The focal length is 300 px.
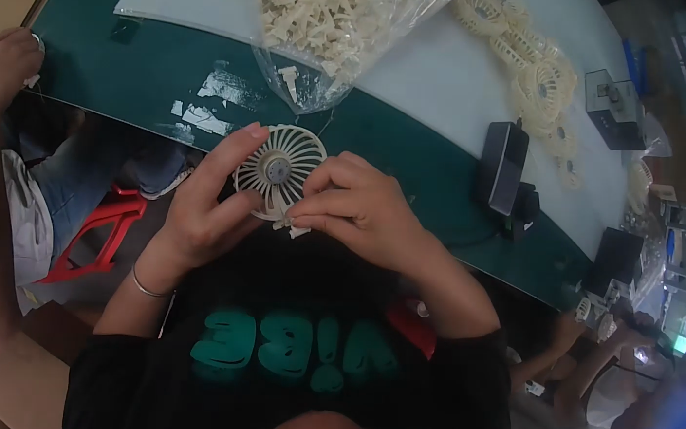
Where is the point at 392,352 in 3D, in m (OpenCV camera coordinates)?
(0.050, 0.126, 0.256)

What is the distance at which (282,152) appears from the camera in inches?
10.81

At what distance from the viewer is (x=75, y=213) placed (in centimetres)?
41.5

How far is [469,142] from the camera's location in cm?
41.2

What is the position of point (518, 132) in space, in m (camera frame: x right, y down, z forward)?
(0.261, -0.118, 0.372)

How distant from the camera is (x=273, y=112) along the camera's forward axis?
33.1 centimetres

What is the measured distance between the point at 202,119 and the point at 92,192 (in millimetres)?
350

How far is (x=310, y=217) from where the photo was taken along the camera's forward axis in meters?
0.26

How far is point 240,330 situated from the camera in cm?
23.7

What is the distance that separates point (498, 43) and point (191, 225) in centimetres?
48.6

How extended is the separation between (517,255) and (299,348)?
403mm

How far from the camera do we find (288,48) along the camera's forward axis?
320mm

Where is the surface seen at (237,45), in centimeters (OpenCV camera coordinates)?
(-11.9, -21.0, 30.9)

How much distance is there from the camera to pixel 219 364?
0.21 m

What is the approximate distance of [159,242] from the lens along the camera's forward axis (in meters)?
0.25
